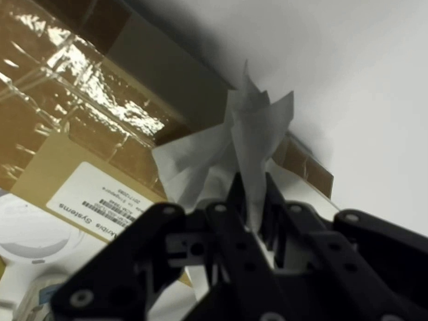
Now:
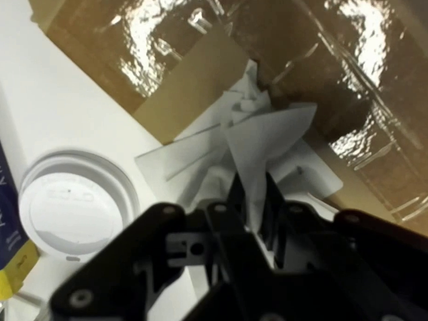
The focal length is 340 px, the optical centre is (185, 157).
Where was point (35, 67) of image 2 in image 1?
out of view
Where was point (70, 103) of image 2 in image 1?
hidden
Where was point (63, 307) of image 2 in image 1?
on the gripper
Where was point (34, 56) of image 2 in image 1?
out of view
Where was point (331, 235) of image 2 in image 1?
on the gripper
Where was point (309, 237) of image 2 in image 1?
on the gripper
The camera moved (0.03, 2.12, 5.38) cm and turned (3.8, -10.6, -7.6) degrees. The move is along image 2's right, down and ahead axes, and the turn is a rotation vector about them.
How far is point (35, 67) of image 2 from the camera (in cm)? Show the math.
Same point in image 1: out of view, so can't triangulate
Depth ~ 21.5 cm
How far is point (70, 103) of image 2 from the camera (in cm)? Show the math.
Same point in image 1: hidden, so can't triangulate
Depth ~ 22.2 cm
